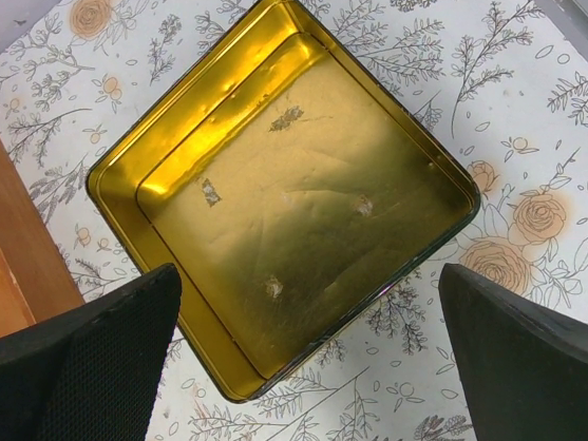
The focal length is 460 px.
Depth-wise, which is further back, the spot at (281, 27) or the spot at (584, 191)? The spot at (281, 27).
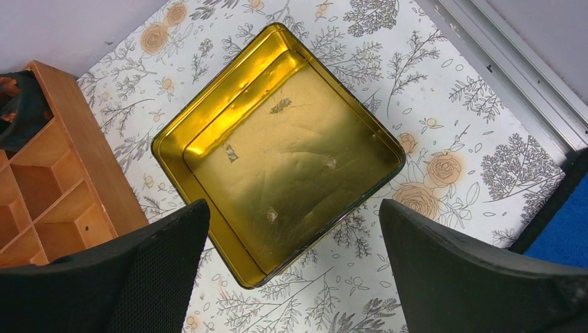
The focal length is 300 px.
Depth-wise, which is further back, the spot at (570, 144) or the spot at (131, 196)? The spot at (131, 196).
